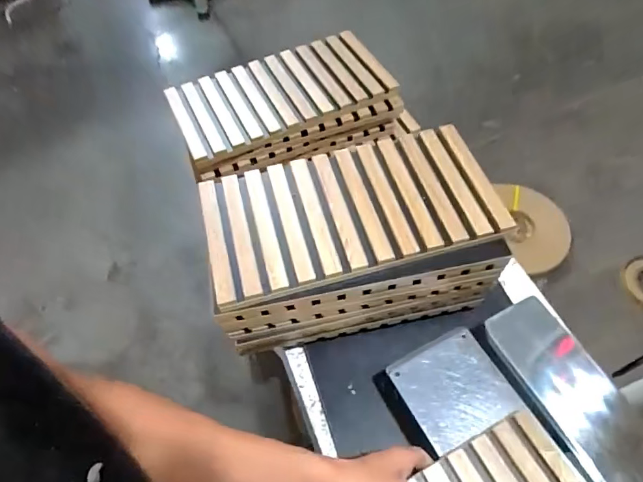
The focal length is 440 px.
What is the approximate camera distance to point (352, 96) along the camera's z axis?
2.386 ft

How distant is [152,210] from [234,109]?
123.2cm

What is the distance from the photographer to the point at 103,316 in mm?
1705

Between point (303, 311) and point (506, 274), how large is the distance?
0.374m

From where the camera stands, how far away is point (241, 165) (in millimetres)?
703

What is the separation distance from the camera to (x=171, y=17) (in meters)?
2.382

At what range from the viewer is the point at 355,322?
1.992ft

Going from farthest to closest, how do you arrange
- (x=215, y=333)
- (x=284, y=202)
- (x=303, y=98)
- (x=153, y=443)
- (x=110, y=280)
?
(x=110, y=280), (x=215, y=333), (x=303, y=98), (x=284, y=202), (x=153, y=443)

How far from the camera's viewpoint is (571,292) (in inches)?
70.92

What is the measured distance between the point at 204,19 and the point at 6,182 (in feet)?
4.192

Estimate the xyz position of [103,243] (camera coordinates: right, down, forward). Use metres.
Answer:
(-0.881, 0.009, 1.773)

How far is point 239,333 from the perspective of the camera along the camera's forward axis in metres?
0.558

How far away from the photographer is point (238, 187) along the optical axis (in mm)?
576

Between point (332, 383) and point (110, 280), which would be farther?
point (110, 280)

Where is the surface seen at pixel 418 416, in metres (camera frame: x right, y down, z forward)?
(0.116, 0.210, 0.524)

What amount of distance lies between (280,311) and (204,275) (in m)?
1.185

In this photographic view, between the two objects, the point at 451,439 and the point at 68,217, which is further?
the point at 68,217

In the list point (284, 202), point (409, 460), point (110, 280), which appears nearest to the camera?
point (409, 460)

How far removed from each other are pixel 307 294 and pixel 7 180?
1876 millimetres

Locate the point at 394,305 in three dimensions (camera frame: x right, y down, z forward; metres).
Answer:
(0.098, 0.086, 0.584)

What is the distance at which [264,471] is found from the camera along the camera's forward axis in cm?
40.9

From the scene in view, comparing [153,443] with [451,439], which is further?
[451,439]

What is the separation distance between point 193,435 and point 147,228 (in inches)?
60.49
